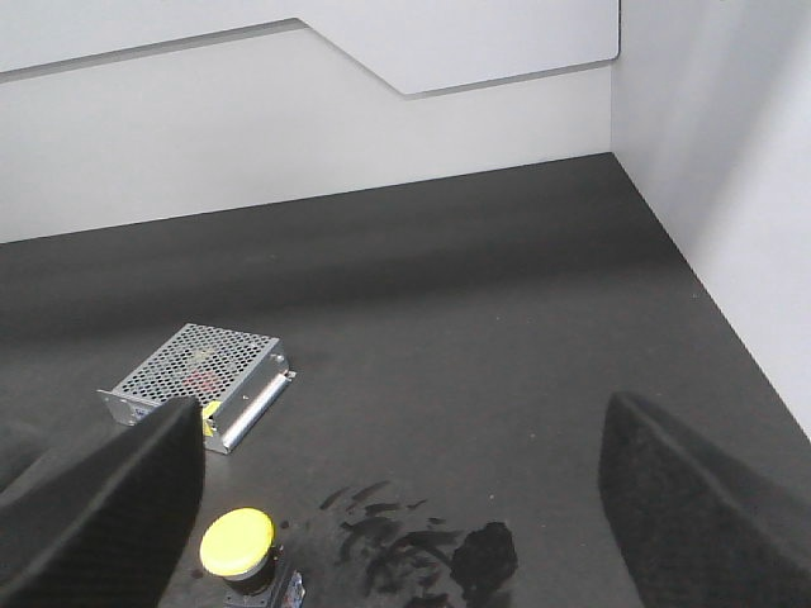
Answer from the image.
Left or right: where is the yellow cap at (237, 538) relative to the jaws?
Left
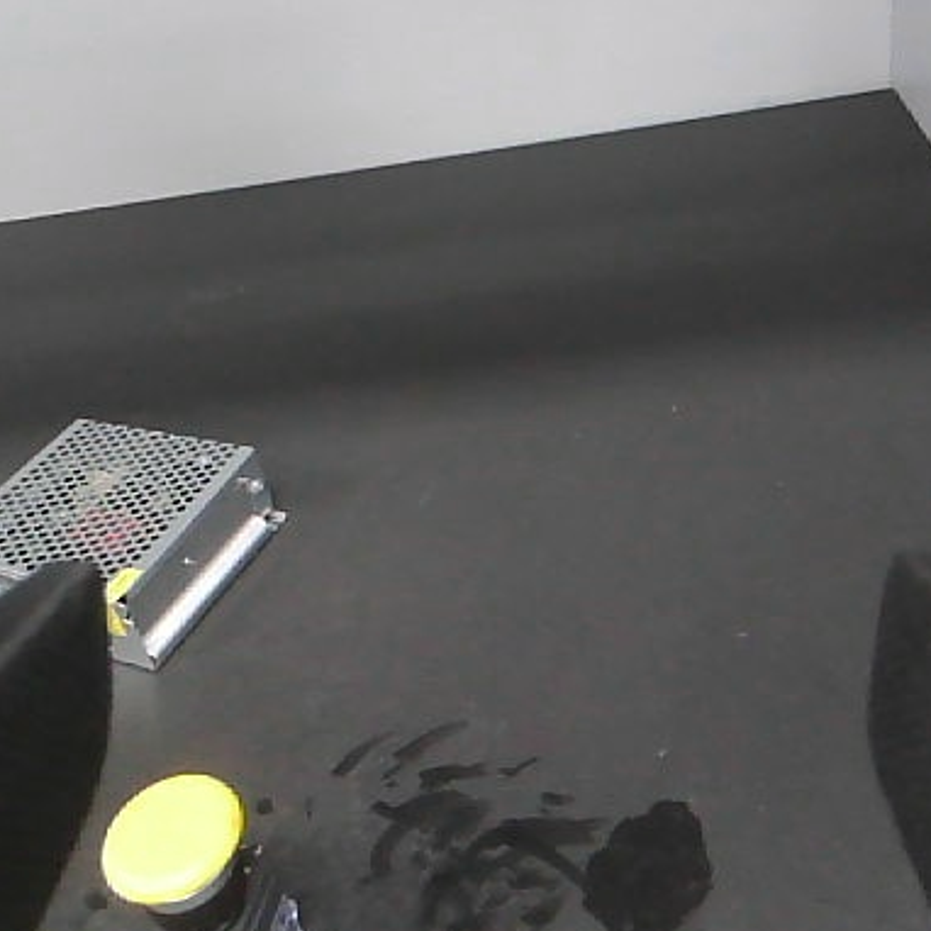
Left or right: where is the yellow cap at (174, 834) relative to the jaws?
Left
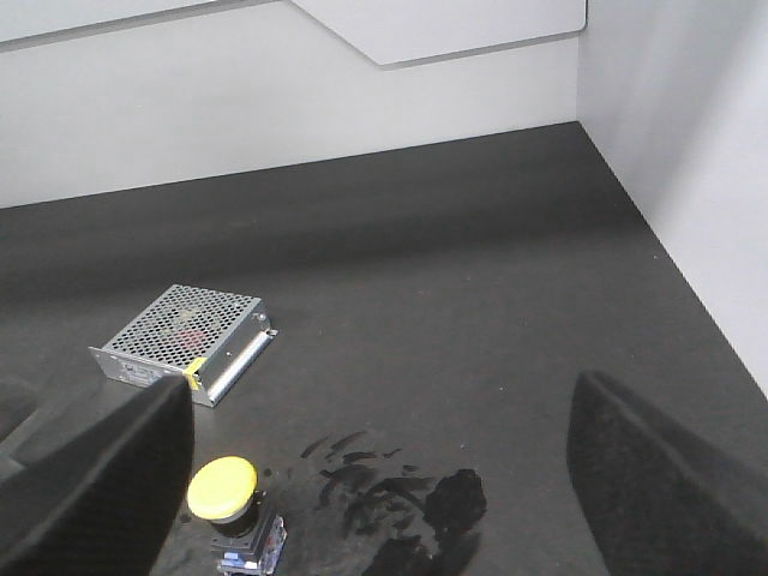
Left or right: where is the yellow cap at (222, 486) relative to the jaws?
Left
